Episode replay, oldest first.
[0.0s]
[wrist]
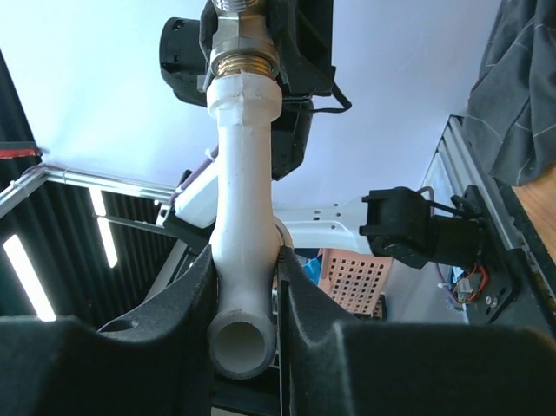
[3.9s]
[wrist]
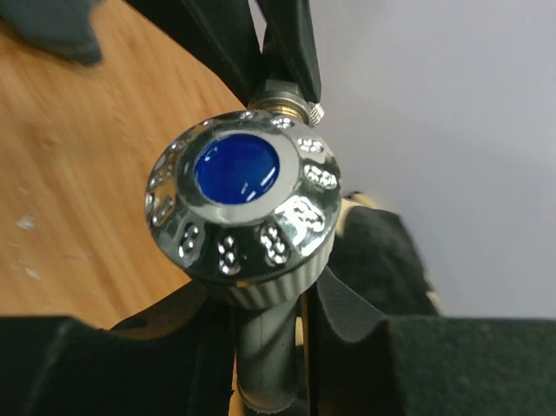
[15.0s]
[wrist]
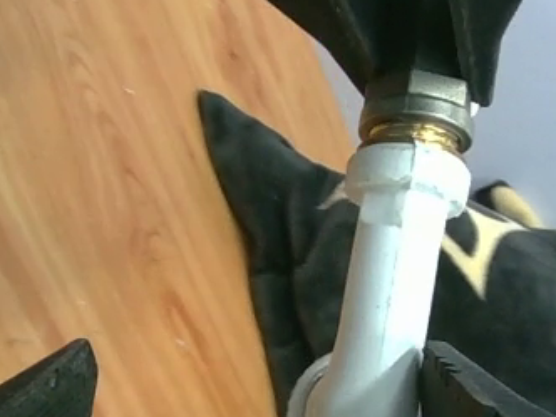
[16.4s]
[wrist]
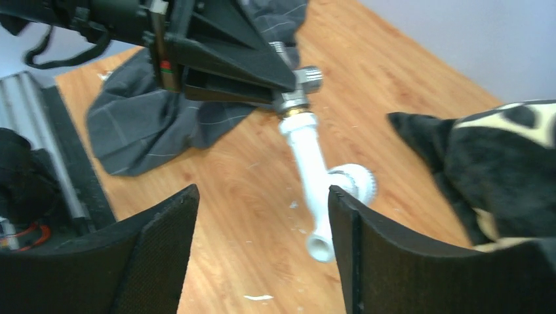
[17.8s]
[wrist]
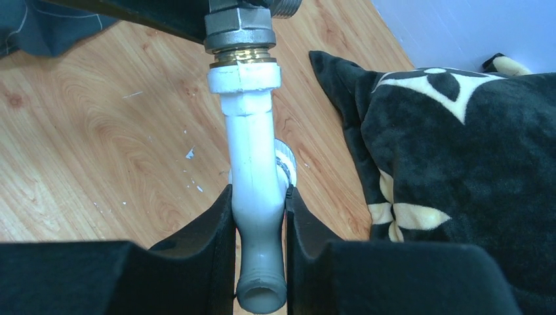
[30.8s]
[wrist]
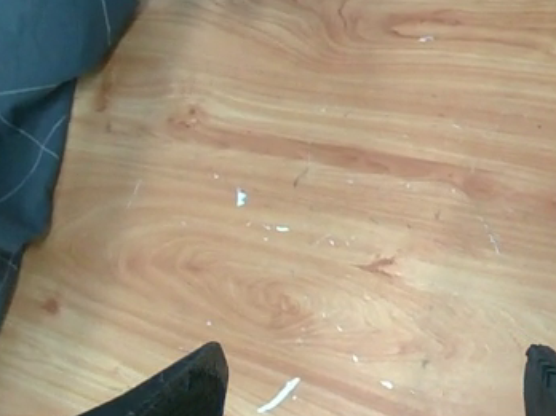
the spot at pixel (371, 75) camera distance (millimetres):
451
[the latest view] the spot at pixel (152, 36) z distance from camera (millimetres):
567
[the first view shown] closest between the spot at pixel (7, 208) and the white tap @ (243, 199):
white tap @ (243, 199)
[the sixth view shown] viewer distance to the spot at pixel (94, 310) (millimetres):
515
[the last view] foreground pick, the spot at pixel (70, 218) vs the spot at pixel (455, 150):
spot at pixel (455, 150)
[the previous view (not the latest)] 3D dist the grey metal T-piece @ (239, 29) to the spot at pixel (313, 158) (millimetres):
322
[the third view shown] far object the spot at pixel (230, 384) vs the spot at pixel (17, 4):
spot at pixel (230, 384)
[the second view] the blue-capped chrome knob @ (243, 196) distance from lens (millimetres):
73
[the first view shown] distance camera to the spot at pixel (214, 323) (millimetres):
108
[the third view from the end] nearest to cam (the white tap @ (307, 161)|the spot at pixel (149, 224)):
spot at pixel (149, 224)
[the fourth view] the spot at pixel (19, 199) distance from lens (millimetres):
334
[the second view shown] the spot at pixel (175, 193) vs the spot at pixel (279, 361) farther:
spot at pixel (279, 361)
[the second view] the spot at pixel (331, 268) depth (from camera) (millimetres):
431
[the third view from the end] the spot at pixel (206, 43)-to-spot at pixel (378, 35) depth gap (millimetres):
478
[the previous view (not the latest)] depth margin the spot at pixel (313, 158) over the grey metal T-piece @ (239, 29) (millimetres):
312
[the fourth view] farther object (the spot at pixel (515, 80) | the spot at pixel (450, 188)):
spot at pixel (515, 80)
